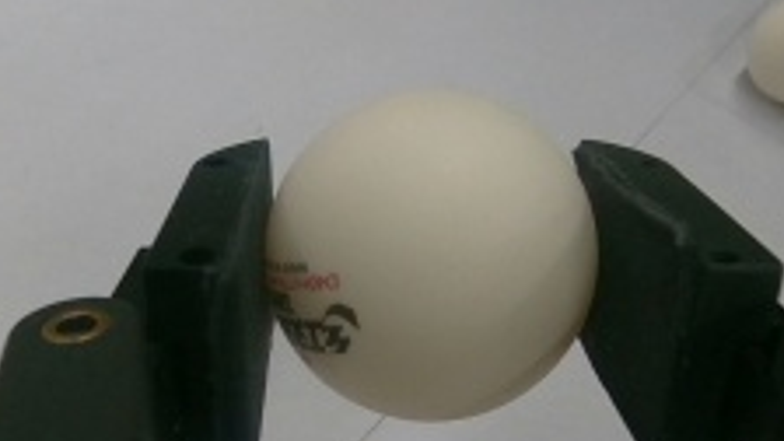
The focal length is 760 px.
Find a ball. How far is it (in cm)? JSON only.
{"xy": [428, 278], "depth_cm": 9.5}
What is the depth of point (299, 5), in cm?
29.6
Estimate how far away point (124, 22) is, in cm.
28.2
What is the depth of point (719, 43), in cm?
31.0
